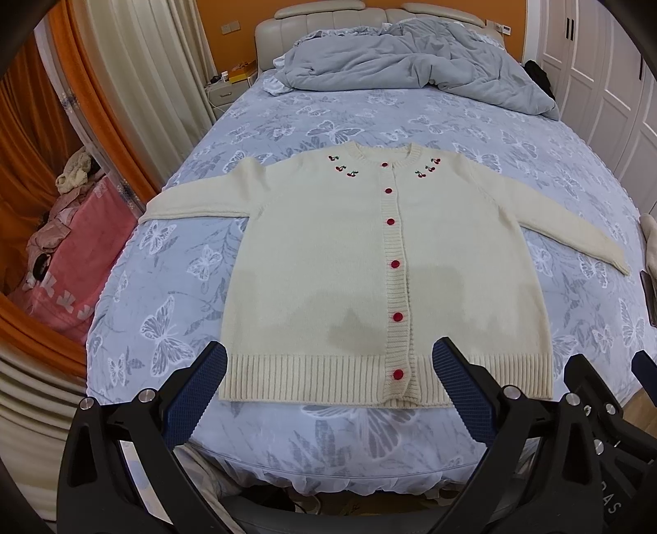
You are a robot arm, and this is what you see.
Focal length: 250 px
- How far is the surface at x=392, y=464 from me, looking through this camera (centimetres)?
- 23.1 cm.
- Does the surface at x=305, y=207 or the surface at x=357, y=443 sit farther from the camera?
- The surface at x=305, y=207.
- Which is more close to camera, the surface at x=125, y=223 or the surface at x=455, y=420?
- The surface at x=455, y=420.
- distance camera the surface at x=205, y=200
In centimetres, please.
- 52.2 cm.
